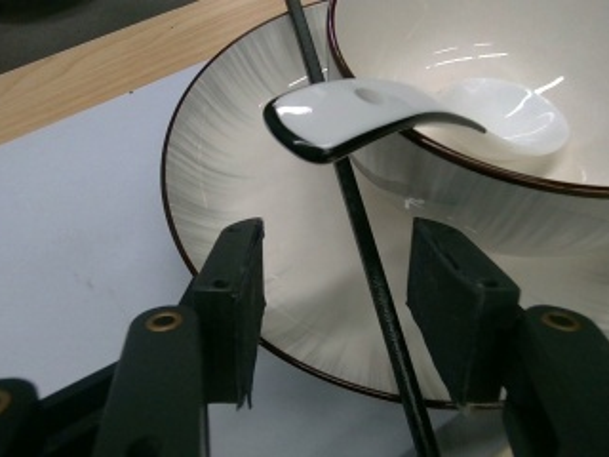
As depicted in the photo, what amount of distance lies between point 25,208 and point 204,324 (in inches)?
5.79

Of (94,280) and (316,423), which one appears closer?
(316,423)

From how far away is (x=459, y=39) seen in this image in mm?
150

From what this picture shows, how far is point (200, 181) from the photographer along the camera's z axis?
0.151 m

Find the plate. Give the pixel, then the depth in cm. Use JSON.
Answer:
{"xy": [216, 143], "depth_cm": 16.4}

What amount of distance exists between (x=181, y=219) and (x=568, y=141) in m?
0.136

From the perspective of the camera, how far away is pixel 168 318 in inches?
2.76

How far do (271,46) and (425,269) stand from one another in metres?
0.137

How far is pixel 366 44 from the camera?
0.432ft

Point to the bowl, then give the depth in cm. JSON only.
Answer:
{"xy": [499, 58], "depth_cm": 15.3}

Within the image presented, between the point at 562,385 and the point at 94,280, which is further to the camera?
the point at 94,280

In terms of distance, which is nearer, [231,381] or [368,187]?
[231,381]

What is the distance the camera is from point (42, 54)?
4.078 feet

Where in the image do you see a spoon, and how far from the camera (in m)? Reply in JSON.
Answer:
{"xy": [349, 115], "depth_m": 0.074}

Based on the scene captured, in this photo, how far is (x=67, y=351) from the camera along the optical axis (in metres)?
0.141

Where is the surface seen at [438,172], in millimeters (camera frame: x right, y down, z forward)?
(29, -12, 91)

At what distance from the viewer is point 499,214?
0.303 feet

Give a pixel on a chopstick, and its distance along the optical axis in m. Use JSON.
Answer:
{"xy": [368, 277], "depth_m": 0.094}

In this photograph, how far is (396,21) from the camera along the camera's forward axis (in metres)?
0.139

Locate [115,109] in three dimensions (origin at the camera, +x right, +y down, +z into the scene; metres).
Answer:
(-0.095, -0.060, 0.204)

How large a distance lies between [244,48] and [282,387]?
0.454ft
